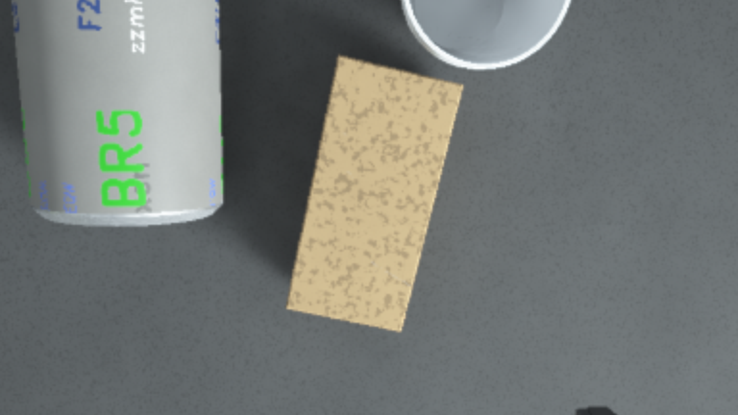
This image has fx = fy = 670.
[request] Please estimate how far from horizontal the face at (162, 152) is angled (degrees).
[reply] About 35 deg.
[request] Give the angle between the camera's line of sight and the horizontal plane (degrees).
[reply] About 81 deg.
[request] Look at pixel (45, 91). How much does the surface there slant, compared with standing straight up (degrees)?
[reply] About 61 deg.
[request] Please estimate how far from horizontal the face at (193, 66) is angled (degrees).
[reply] About 58 deg.
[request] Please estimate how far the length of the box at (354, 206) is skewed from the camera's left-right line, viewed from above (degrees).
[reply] About 77 deg.
